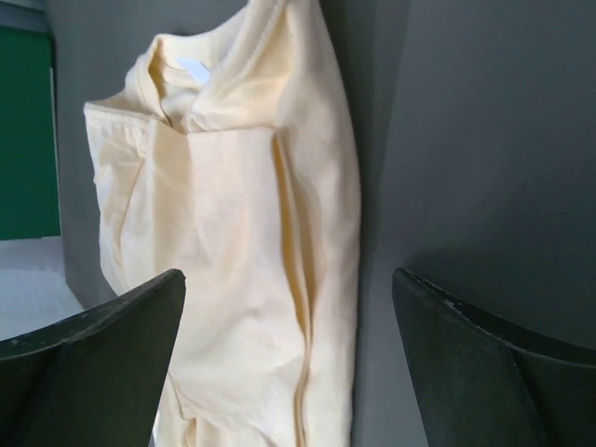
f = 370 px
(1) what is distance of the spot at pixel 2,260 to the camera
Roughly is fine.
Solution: about 57 cm
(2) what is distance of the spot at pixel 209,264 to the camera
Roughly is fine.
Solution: about 23 cm
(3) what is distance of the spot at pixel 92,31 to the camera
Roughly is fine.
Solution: about 35 cm
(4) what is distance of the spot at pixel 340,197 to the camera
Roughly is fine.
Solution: about 15 cm
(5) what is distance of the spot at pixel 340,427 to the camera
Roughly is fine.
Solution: about 17 cm
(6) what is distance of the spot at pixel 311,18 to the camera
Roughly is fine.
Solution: about 14 cm
